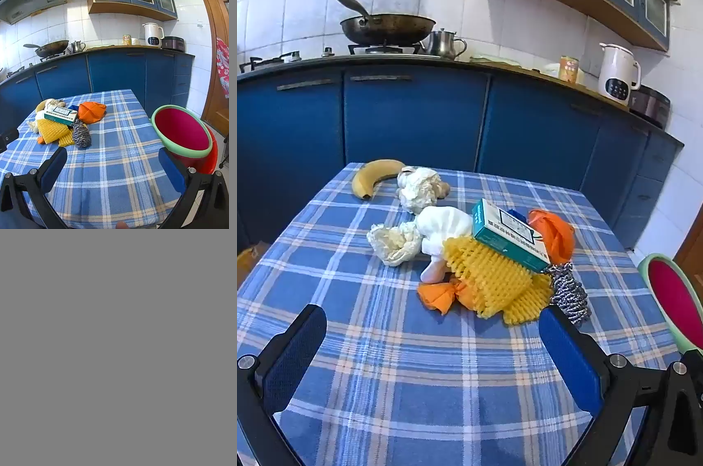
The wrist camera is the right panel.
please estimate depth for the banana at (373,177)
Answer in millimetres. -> Roughly 416 mm.
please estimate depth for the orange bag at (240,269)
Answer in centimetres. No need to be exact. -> Roughly 55 cm.
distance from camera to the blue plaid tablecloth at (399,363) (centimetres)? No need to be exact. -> Roughly 19 cm.
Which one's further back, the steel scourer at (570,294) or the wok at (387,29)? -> The wok.
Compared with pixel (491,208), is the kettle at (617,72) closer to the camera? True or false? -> False.
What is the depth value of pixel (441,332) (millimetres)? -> Roughly 222 mm.
